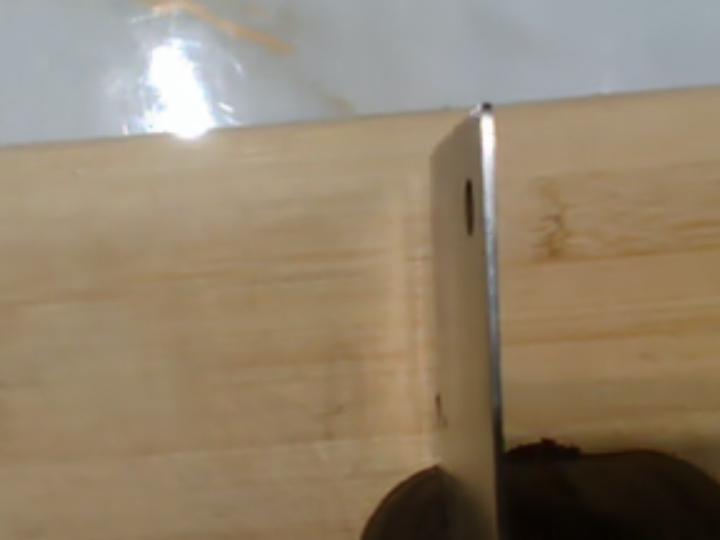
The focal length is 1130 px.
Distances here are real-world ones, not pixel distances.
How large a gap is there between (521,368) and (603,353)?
0.066ft

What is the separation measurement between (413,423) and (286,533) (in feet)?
0.136

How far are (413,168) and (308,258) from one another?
0.034 m

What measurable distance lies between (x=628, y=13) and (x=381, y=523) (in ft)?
0.474

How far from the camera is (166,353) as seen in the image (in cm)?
27.5

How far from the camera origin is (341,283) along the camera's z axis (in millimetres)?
277

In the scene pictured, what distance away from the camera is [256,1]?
296 mm

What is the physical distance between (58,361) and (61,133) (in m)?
0.061

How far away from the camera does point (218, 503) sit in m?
0.275

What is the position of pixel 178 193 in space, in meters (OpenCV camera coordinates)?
(-0.044, -0.019, 0.275)

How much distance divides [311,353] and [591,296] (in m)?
0.069

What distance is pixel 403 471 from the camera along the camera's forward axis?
0.277 metres

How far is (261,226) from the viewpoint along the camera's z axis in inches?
10.86

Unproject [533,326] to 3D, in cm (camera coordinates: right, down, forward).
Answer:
(4.2, 1.4, 27.8)

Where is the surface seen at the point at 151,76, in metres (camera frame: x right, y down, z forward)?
(-0.054, -0.050, 0.294)

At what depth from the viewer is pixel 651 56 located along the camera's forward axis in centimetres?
30.0

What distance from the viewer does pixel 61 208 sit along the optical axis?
273 millimetres

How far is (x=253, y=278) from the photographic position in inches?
10.85
